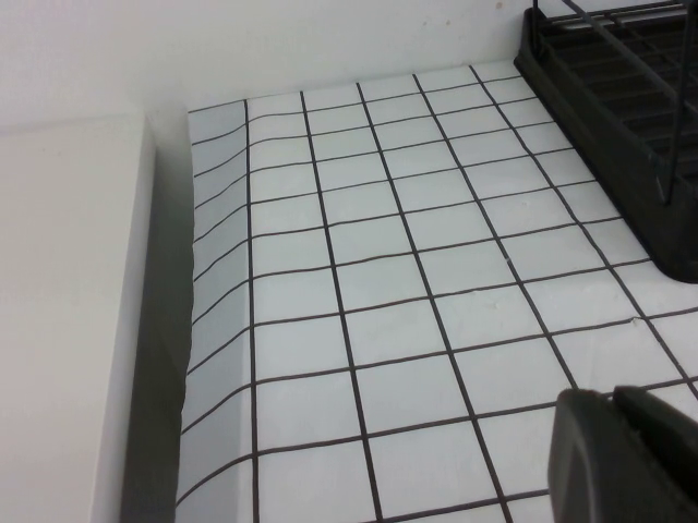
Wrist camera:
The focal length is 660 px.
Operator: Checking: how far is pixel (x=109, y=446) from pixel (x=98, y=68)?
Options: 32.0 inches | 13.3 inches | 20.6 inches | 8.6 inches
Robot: 13.3 inches
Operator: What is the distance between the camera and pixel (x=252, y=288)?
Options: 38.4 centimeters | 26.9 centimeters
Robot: 38.4 centimeters
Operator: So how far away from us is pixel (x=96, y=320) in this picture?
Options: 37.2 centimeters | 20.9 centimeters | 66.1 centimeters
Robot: 37.2 centimeters
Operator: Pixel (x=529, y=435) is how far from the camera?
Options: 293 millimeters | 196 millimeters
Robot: 293 millimeters
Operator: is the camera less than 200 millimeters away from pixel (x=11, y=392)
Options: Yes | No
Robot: No
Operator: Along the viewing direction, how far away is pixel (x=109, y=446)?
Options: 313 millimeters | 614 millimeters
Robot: 313 millimeters
